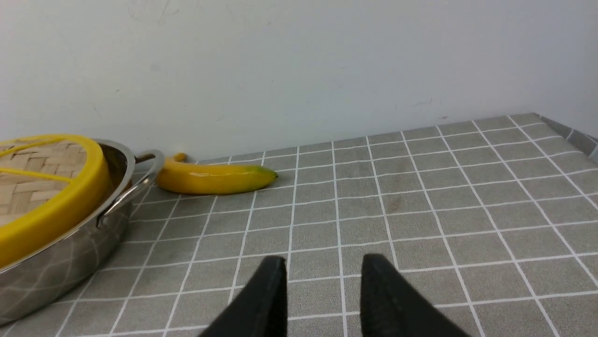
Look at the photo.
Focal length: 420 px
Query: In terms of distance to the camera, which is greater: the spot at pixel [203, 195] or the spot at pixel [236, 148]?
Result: Comparing how far the spot at pixel [203, 195] and the spot at pixel [236, 148] are from the camera, the farther is the spot at pixel [236, 148].
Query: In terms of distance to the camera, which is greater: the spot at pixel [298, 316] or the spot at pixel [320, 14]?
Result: Comparing how far the spot at pixel [298, 316] and the spot at pixel [320, 14] are from the camera, the farther is the spot at pixel [320, 14].
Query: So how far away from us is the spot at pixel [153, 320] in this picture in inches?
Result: The camera sees the spot at pixel [153, 320] at a depth of 14 inches.
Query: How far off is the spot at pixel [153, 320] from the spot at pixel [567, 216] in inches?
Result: Taking depth into account, the spot at pixel [567, 216] and the spot at pixel [153, 320] are 14 inches apart.
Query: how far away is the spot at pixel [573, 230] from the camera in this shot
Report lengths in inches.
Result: The camera's distance to the spot at pixel [573, 230] comes out to 14 inches.
